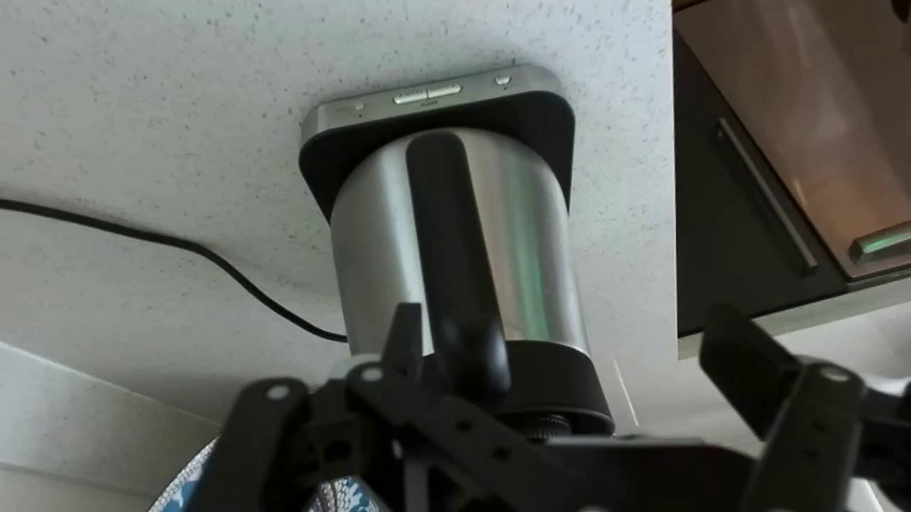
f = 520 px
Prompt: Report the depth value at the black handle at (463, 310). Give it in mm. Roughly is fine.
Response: 207 mm

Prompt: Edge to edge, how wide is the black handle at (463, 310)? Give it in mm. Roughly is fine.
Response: 28 mm

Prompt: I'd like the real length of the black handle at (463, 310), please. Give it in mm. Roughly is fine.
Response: 124 mm

